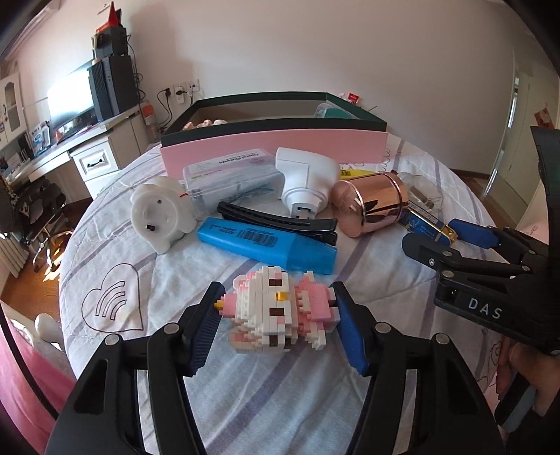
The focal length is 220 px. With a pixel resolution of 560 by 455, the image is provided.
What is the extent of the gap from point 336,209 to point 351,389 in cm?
13.0

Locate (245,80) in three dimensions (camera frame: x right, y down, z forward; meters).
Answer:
(-0.180, -0.918, 1.087)

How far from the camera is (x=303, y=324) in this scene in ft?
0.29

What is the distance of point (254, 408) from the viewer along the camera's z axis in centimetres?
7.5

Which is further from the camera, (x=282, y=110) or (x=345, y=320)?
(x=282, y=110)

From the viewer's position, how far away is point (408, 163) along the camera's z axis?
0.26m

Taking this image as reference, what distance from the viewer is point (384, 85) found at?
3.761ft

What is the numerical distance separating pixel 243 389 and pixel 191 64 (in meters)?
1.47

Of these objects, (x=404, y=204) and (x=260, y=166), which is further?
(x=260, y=166)

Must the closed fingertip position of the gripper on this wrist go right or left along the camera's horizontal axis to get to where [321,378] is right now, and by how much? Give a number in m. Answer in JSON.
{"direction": "right", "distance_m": 0.023}

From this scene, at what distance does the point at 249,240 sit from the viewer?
5.62 inches

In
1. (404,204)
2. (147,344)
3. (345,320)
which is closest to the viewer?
(147,344)

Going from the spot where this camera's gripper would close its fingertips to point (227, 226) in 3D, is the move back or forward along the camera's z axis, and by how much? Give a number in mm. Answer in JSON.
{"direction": "forward", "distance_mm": 24}

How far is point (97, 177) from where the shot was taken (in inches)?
32.24

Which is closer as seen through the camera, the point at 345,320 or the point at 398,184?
the point at 345,320

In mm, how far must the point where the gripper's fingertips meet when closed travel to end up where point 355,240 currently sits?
73

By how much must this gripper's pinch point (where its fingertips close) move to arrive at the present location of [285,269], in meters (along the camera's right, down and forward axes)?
(0.007, -0.010, 0.006)

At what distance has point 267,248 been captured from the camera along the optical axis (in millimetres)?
137

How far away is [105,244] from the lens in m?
0.15

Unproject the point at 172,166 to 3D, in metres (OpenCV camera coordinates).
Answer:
(-0.118, -0.074, 0.223)

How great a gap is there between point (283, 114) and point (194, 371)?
0.45m

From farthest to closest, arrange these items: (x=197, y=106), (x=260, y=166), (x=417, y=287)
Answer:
(x=197, y=106), (x=260, y=166), (x=417, y=287)

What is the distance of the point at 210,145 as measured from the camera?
8.46 inches

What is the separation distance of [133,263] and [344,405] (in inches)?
6.63

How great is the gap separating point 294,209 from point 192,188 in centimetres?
8.3

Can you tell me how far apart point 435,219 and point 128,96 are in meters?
1.43

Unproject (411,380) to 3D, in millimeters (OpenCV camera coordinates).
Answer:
(72, 80, 75)
